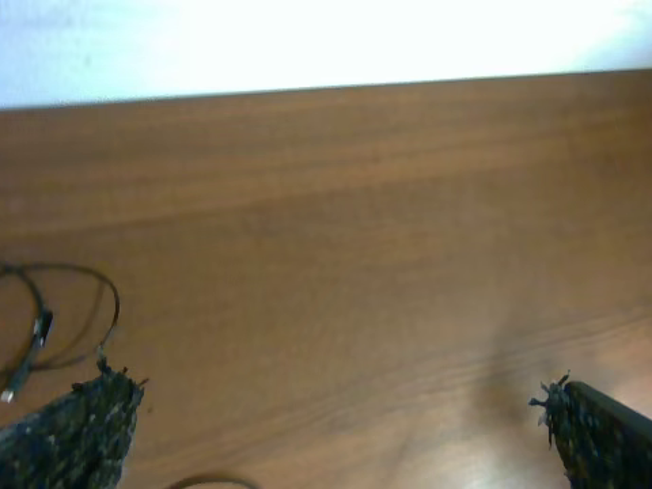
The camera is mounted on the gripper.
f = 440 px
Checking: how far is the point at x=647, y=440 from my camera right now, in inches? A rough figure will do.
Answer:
3 in.
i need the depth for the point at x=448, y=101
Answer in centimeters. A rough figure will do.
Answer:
64 cm.
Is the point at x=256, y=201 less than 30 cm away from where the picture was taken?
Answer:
No.
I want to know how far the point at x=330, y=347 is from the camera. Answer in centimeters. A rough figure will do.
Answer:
50 cm.
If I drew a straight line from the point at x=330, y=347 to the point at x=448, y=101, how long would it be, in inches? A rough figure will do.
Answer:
16 in.
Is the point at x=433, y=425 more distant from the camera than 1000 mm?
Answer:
No.
